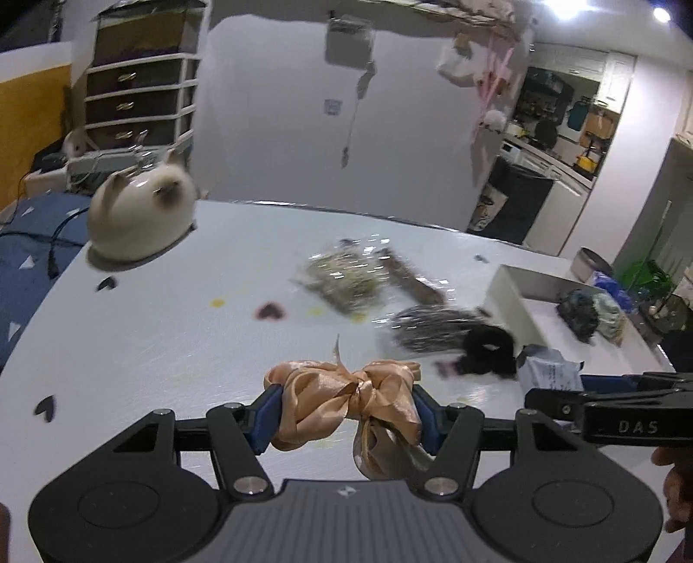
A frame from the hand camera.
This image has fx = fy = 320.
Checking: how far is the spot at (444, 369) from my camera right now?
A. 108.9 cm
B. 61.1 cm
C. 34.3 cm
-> C
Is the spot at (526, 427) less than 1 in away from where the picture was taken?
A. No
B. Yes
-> A
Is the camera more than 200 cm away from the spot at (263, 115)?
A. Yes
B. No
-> B
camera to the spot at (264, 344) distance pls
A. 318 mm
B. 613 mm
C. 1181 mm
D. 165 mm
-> A
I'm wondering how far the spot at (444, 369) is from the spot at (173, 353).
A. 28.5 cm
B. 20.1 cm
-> A
